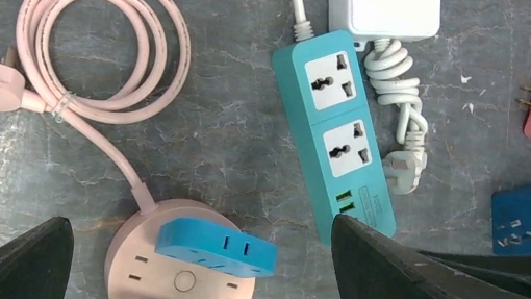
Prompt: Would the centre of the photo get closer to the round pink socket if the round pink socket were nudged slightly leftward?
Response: no

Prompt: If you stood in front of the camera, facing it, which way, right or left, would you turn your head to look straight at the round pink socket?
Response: right

